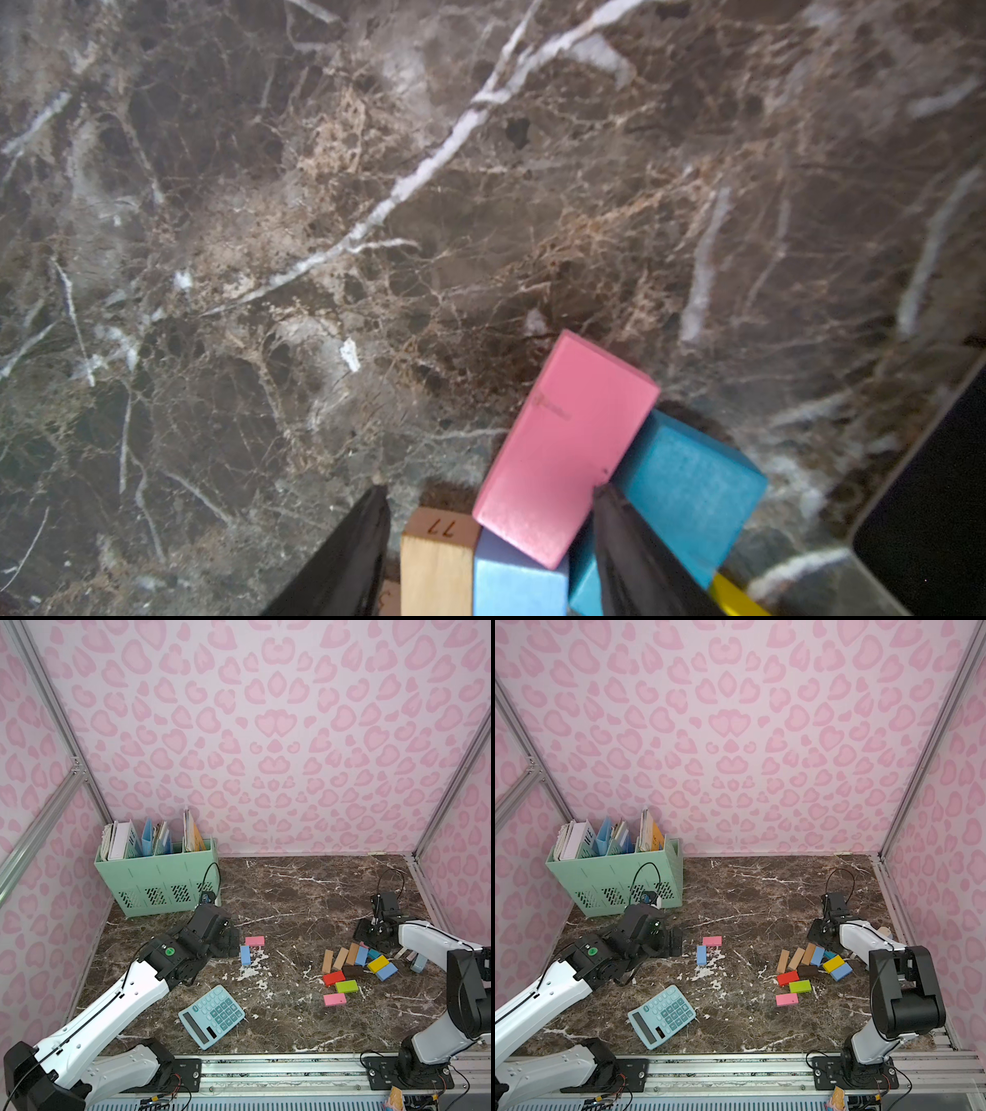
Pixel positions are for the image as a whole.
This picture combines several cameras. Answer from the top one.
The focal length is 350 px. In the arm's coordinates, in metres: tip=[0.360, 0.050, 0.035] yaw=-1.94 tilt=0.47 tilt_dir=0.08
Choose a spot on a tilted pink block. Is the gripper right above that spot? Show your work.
Tilted pink block: pixel (565, 447)
Going straight down, the gripper lands at: (498, 486)
Error right in the image: about 0.020 m
Error up in the image: about 0.013 m
Image right, in the arm's axes = (cos(yaw), sin(yaw)) = (cos(-1.94), sin(-1.94)) = (-0.361, -0.933)
Image up, in the arm's axes = (-sin(yaw), cos(yaw)) = (0.933, -0.361)
Move = error right * image right + error up * image up = 0.020 * (-0.361, -0.933) + 0.013 * (0.933, -0.361) = (0.005, -0.023) m
New position = tip + move = (0.360, 0.050) + (0.005, -0.023) = (0.365, 0.027) m
Length of the move = sqrt(0.005^2 + (-0.023)^2) = 0.024 m
Lined up (within 0.02 m)? 0.024 >= 0.02, so no
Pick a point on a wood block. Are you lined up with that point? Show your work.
Wood block: pixel (437, 565)
Going straight down, the gripper lands at: (498, 486)
Error right in the image: about -0.020 m
Error up in the image: about -0.028 m
Image right, in the arm's axes = (cos(yaw), sin(yaw)) = (cos(-1.94), sin(-1.94)) = (-0.361, -0.933)
Image up, in the arm's axes = (-sin(yaw), cos(yaw)) = (0.933, -0.361)
Move = error right * image right + error up * image up = -0.020 * (-0.361, -0.933) + (-0.028) * (0.933, -0.361) = (-0.019, 0.029) m
New position = tip + move = (0.360, 0.050) + (-0.019, 0.029) = (0.341, 0.079) m
Length of the move = sqrt((-0.019)^2 + 0.029^2) = 0.035 m
Lined up (within 0.02 m)? 0.035 >= 0.02, so no
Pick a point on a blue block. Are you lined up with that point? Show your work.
Blue block: pixel (517, 581)
Going straight down, the gripper lands at: (498, 486)
Error right in the image: about 0.005 m
Error up in the image: about -0.029 m
Image right, in the arm's axes = (cos(yaw), sin(yaw)) = (cos(-1.94), sin(-1.94)) = (-0.361, -0.933)
Image up, in the arm's axes = (-sin(yaw), cos(yaw)) = (0.933, -0.361)
Move = error right * image right + error up * image up = 0.005 * (-0.361, -0.933) + (-0.029) * (0.933, -0.361) = (-0.029, 0.006) m
New position = tip + move = (0.360, 0.050) + (-0.029, 0.006) = (0.331, 0.056) m
Length of the move = sqrt((-0.029)^2 + 0.006^2) = 0.030 m
Lined up (within 0.02 m)? 0.030 >= 0.02, so no
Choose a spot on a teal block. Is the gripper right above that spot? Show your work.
Teal block: pixel (689, 486)
Going straight down, the gripper lands at: (498, 486)
Error right in the image: about 0.052 m
Error up in the image: about 0.007 m
Image right, in the arm's axes = (cos(yaw), sin(yaw)) = (cos(-1.94), sin(-1.94)) = (-0.361, -0.933)
Image up, in the arm's axes = (-sin(yaw), cos(yaw)) = (0.933, -0.361)
Move = error right * image right + error up * image up = 0.052 * (-0.361, -0.933) + 0.007 * (0.933, -0.361) = (-0.012, -0.051) m
New position = tip + move = (0.360, 0.050) + (-0.012, -0.051) = (0.348, -0.001) m
Length of the move = sqrt((-0.012)^2 + (-0.051)^2) = 0.052 m
Lined up (within 0.02 m)? 0.052 >= 0.02, so no
